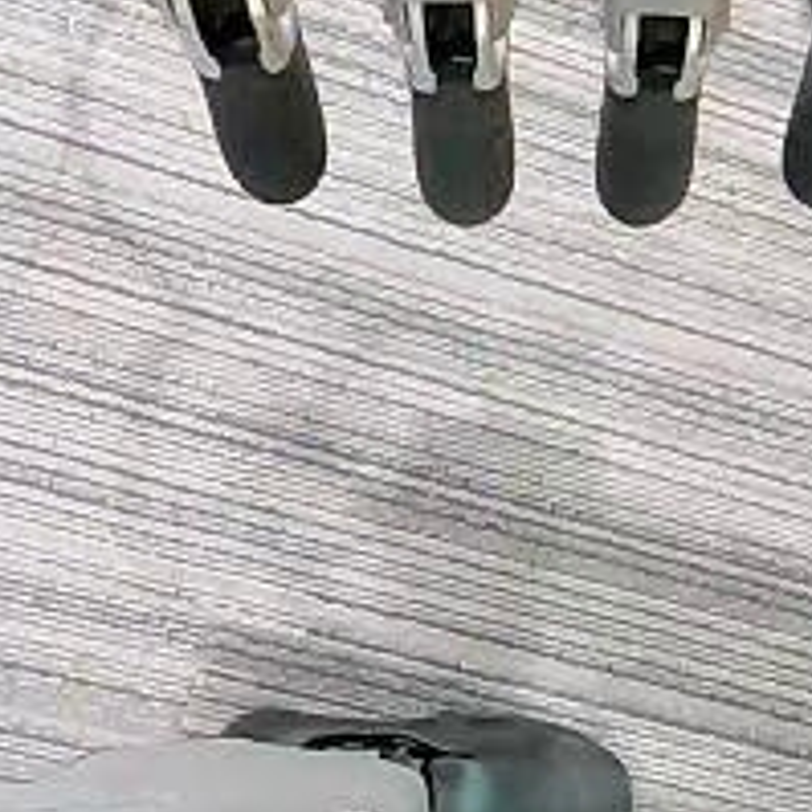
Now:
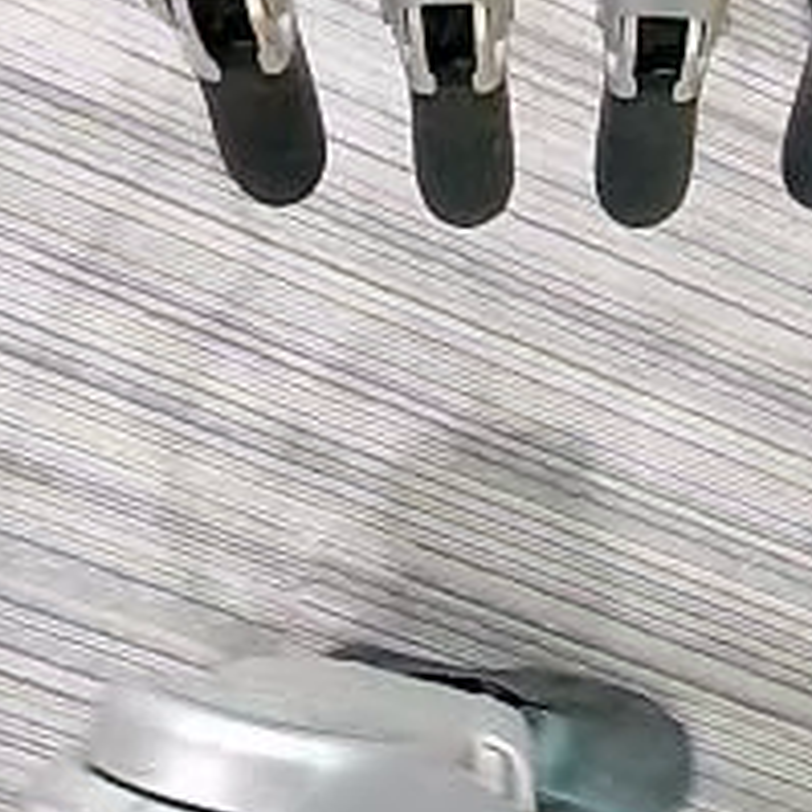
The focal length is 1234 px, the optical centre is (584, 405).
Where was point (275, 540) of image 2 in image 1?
[172, 609]
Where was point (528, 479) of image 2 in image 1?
[431, 514]
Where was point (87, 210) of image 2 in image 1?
out of view
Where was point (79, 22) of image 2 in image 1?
out of view
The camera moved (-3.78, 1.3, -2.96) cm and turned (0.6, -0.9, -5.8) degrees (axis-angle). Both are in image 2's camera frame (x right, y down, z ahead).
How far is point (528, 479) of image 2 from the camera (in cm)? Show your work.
Match in image 1: (431, 514)
Lens distortion: small
With the camera's turn undone = (431, 514) rotated by (-0.6, 0.9, 5.8) degrees = (440, 512)
Disparity in x = 440 - 528 = -88 px
Pixels from centre = 440 - 584 = -144 px
Depth = (focal length × move right - pixels from centre × move ahead) / disparity = (1234 × (-3.78) - (-144) × (-2.96)) / (-88) = (-4664.52 - 426.24) / (-88) = -5090.76 / (-88) = 57.8 cm
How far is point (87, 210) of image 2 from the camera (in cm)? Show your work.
Match in image 1: out of view, so can't triangulate
Estimated depth ≈ 56.2 cm
